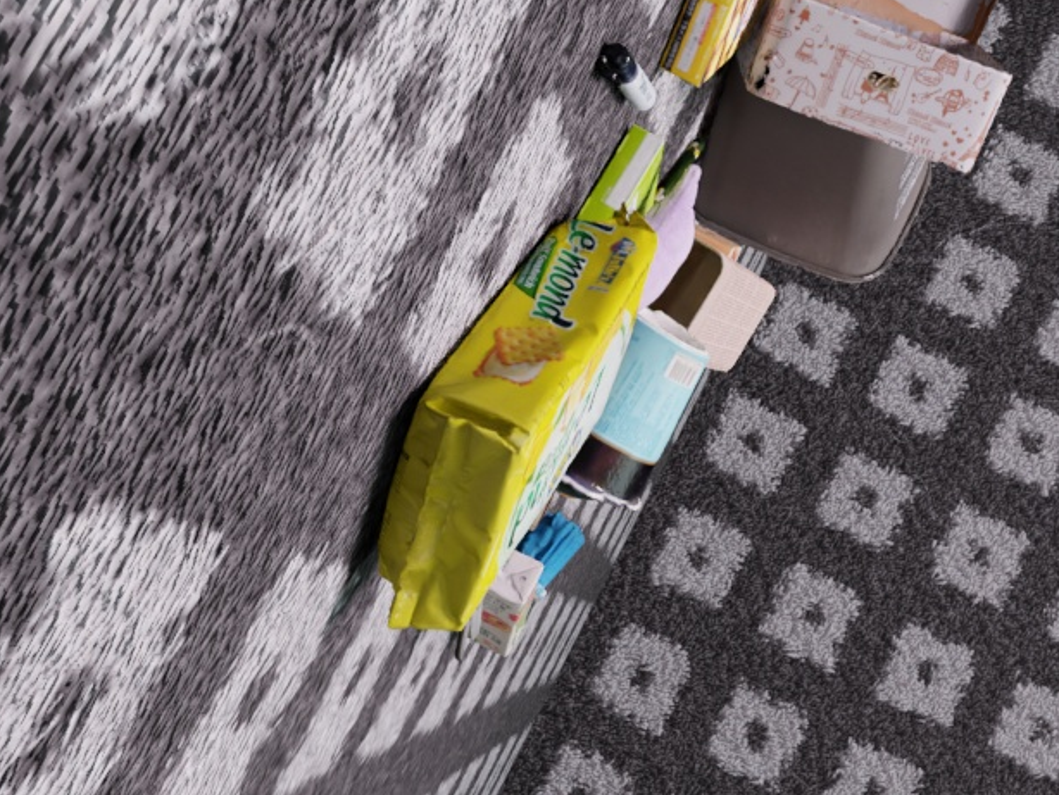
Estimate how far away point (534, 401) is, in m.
0.86
